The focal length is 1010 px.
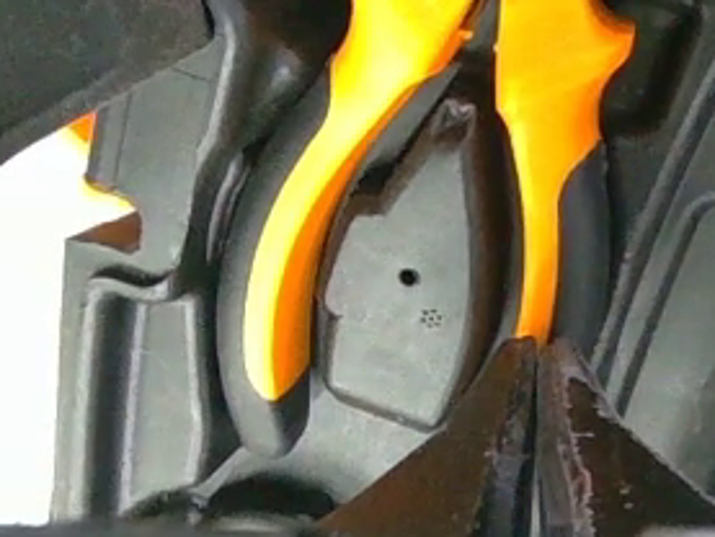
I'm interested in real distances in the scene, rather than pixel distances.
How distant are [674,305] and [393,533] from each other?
0.293 feet

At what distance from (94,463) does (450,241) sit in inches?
2.87

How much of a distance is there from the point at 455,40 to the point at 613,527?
0.075 m

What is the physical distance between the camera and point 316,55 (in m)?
0.144

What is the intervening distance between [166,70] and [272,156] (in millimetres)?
18

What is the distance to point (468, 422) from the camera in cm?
10.7

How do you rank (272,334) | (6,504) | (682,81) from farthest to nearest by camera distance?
(6,504) → (272,334) → (682,81)

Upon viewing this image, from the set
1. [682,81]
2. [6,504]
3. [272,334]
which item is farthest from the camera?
[6,504]

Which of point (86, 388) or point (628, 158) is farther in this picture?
point (86, 388)

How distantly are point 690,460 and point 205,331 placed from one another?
0.079 meters

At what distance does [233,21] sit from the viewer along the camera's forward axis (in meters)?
0.136

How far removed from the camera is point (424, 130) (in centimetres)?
14.3

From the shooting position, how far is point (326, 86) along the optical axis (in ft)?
0.464

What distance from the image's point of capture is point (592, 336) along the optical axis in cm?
14.3

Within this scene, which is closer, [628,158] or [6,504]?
[628,158]

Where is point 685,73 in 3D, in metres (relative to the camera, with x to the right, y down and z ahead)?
(0.045, -0.027, 0.132)

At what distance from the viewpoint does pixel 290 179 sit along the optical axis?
0.147 m

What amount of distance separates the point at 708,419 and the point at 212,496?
85 millimetres

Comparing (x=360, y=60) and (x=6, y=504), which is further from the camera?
(x=6, y=504)

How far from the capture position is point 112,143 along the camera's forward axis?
0.492 ft

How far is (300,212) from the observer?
0.148m

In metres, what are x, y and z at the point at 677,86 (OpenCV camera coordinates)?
(0.044, -0.025, 0.134)

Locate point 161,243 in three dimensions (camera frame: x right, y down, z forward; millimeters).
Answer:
(-28, -4, 154)
